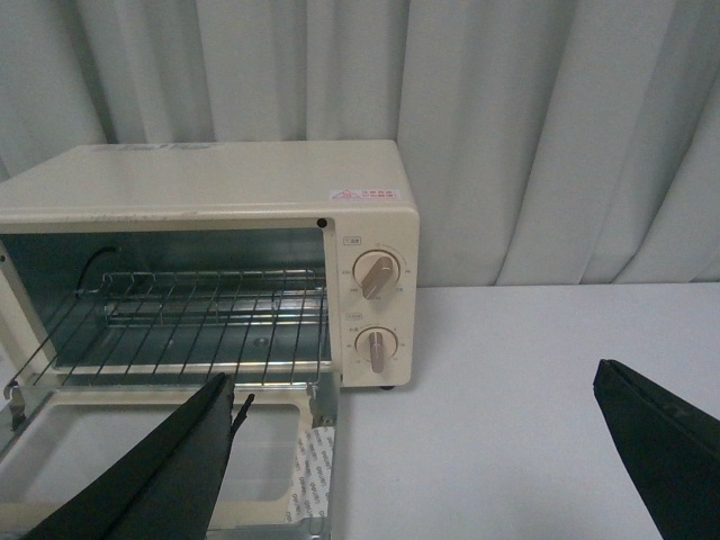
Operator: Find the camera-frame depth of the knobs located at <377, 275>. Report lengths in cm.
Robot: 33.6 centimeters.
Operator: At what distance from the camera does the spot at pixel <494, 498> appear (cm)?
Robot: Roughly 35.3 centimeters from the viewpoint.
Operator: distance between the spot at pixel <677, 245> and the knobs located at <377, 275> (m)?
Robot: Straight line: 0.455 meters.
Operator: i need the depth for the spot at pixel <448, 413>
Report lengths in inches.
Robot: I'd estimate 16.9 inches.
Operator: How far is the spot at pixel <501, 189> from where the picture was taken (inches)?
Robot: 20.9 inches from the camera.
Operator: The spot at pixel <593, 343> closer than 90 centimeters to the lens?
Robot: yes
